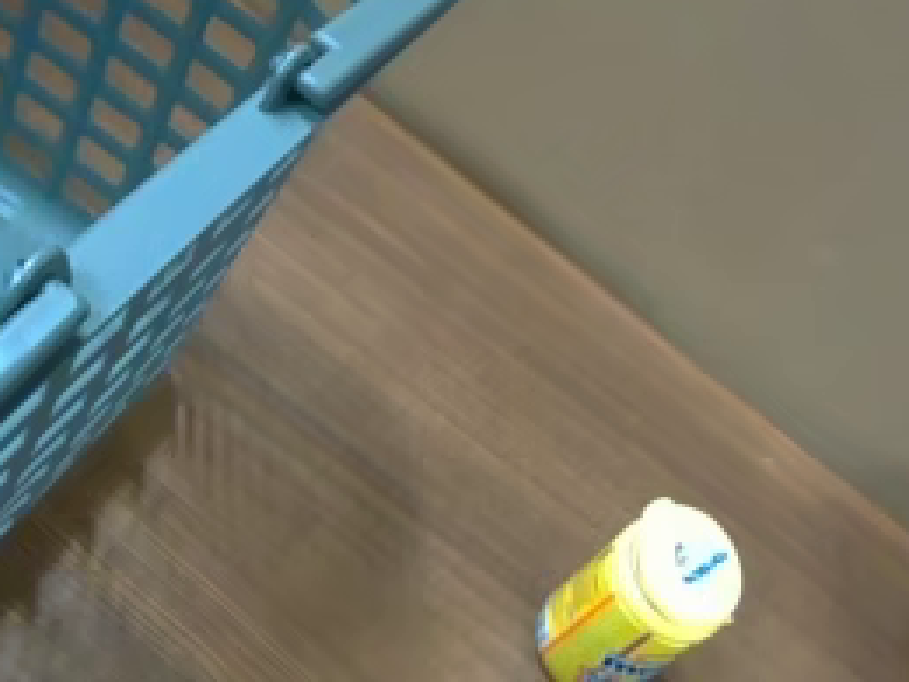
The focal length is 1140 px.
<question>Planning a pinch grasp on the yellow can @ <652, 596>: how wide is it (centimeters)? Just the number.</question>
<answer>5.2</answer>
